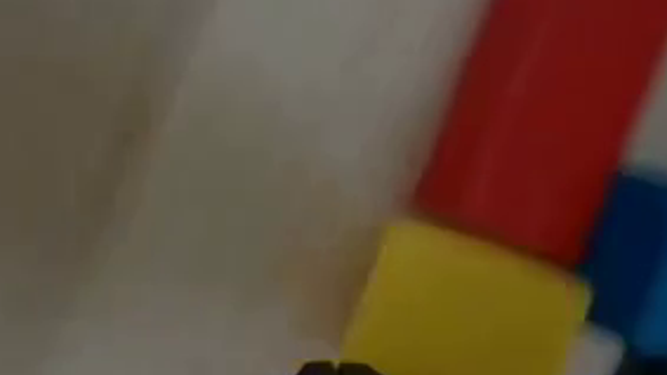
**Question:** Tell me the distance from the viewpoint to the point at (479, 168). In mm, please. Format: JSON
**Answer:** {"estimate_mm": 136}

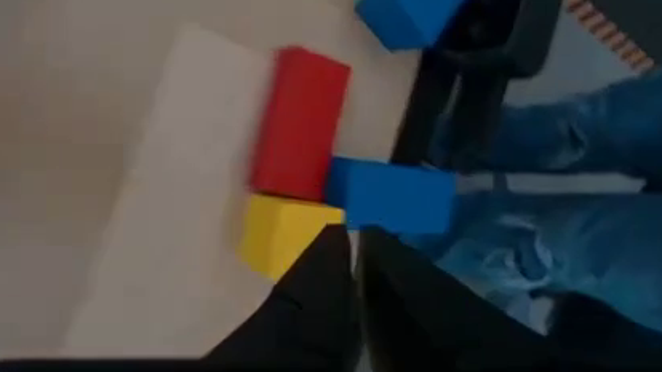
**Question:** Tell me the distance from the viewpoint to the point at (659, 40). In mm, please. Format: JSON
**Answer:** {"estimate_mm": 1656}

